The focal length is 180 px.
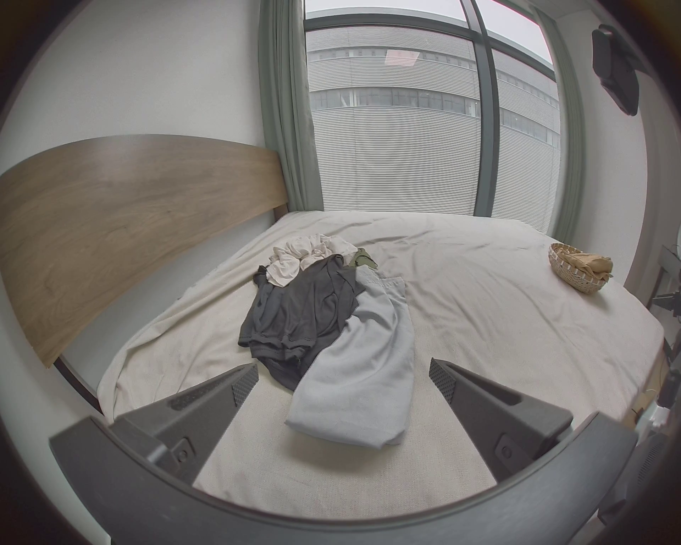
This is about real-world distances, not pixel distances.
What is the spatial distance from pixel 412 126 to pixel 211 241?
150.1 centimetres

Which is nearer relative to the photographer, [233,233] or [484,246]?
[484,246]

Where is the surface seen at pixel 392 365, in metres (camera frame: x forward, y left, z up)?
(0.229, -0.071, -0.126)

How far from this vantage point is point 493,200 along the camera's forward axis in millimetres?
1169

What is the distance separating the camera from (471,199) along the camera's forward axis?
1.288 meters

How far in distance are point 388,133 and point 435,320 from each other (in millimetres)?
1395

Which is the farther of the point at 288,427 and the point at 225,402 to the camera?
the point at 288,427

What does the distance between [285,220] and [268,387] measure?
100.6cm

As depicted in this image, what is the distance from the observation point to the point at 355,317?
1.040 feet

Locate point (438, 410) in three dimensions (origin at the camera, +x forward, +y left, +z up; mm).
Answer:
(191, -131, -183)

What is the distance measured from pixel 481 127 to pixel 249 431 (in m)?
2.043

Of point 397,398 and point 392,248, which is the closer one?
point 397,398

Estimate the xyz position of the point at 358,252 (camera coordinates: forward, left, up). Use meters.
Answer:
(0.567, -0.054, 0.065)

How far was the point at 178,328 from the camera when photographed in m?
0.311

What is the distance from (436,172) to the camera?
4.039ft

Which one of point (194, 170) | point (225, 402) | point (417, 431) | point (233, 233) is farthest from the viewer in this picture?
point (233, 233)

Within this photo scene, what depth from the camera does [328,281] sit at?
0.408 metres

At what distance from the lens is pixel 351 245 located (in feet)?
1.954

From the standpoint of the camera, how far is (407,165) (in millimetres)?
1233

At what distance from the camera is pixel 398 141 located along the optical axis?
1.156m

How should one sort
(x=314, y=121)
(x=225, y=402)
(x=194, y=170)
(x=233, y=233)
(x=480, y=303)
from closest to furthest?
1. (x=225, y=402)
2. (x=480, y=303)
3. (x=194, y=170)
4. (x=233, y=233)
5. (x=314, y=121)

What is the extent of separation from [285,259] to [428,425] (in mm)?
458

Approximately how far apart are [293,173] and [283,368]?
1.311m
